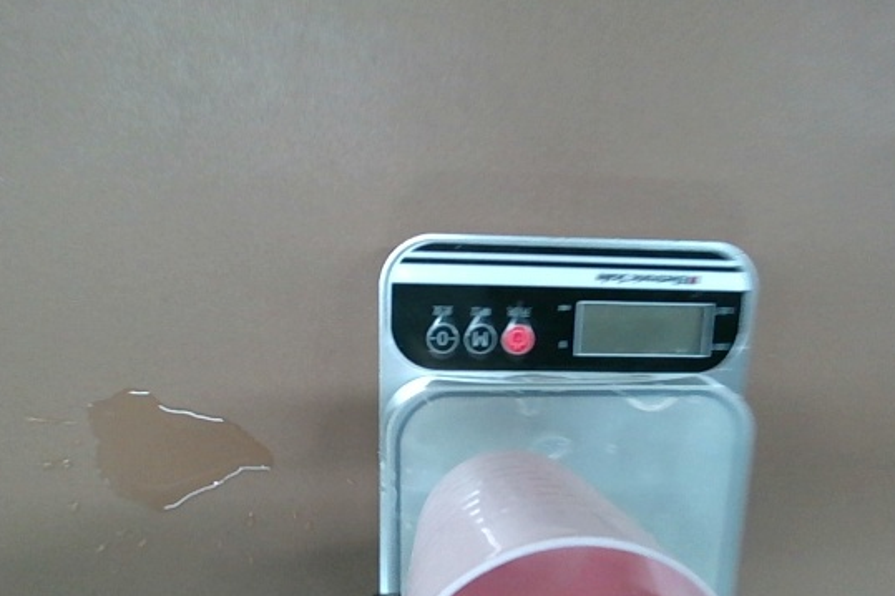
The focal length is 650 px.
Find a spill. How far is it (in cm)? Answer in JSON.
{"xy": [176, 450], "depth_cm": 26.6}
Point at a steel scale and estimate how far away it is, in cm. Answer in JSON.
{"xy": [572, 342], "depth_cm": 25.0}
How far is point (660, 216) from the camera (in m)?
0.262
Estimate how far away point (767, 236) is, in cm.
26.9
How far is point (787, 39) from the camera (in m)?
0.251
